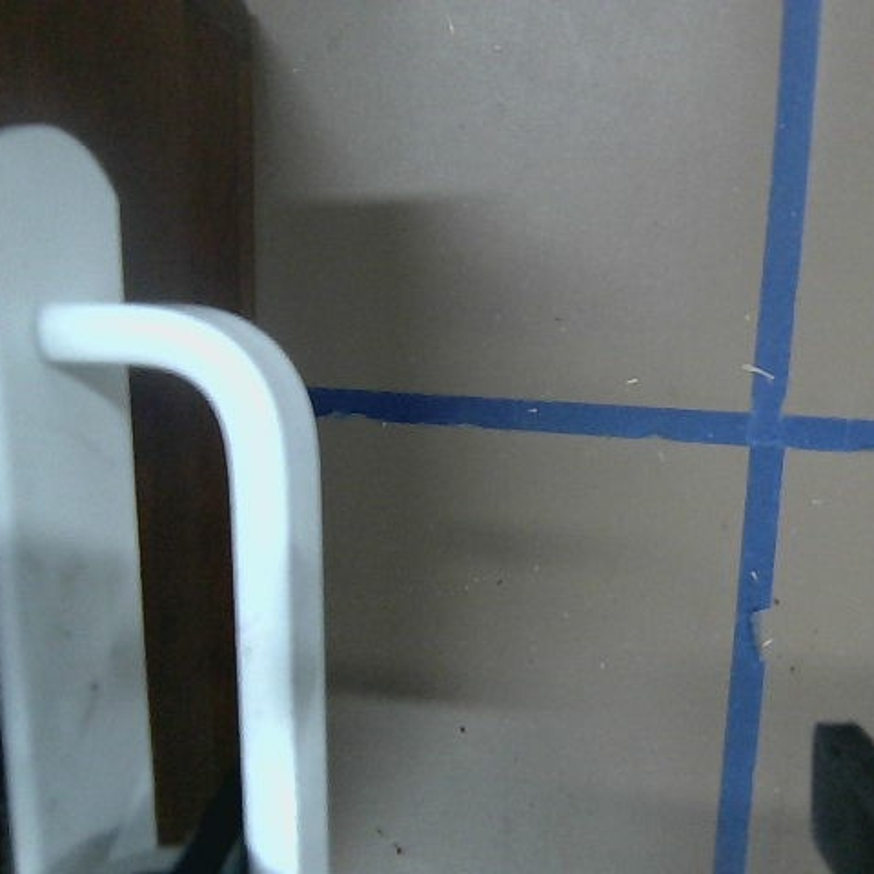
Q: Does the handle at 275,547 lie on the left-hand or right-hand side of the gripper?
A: left
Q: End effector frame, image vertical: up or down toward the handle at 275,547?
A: up
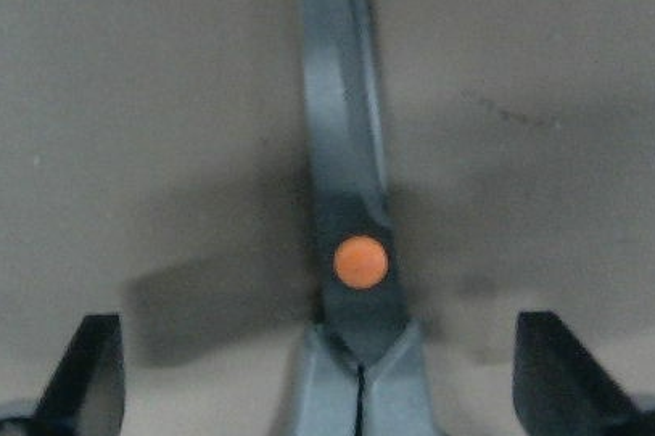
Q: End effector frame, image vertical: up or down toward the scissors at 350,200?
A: up
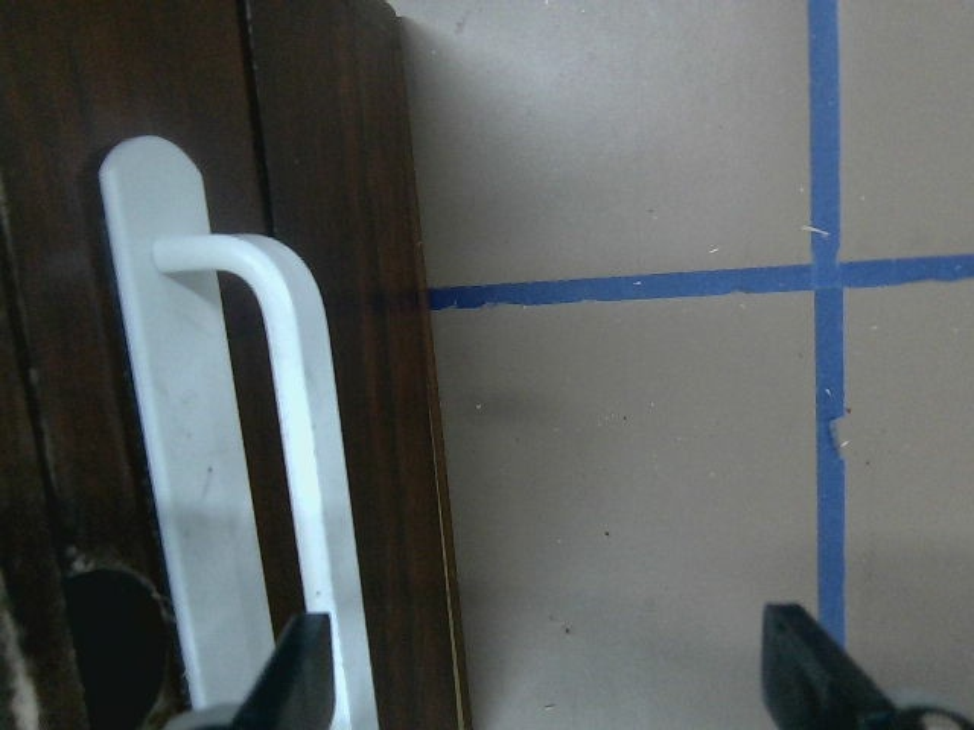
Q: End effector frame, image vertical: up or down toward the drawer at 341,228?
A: up
